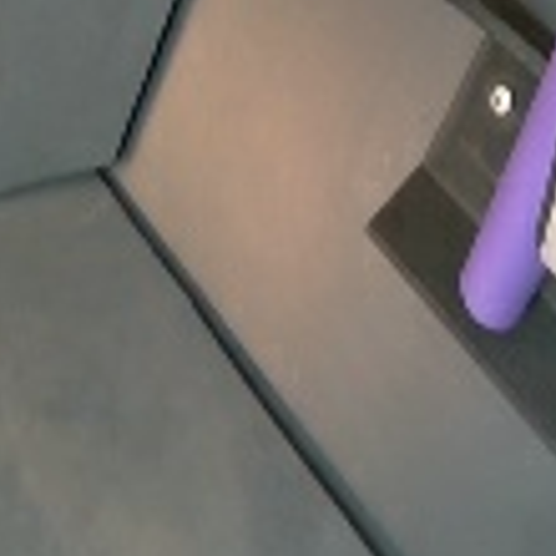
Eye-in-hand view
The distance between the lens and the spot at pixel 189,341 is 488 millimeters.
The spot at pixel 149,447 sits 470 millimeters from the camera.
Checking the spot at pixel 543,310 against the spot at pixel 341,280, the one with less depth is the spot at pixel 543,310.
